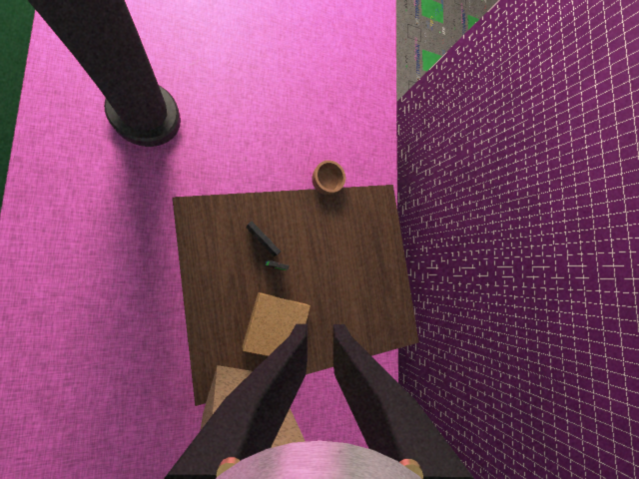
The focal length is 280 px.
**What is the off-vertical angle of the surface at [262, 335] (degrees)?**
90

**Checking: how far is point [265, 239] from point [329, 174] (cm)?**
17

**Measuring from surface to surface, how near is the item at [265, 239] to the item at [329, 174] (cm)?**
12

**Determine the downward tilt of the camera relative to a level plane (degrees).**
71

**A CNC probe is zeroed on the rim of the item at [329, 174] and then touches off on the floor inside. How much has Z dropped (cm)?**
2

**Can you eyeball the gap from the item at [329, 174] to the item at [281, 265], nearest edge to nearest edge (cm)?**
14

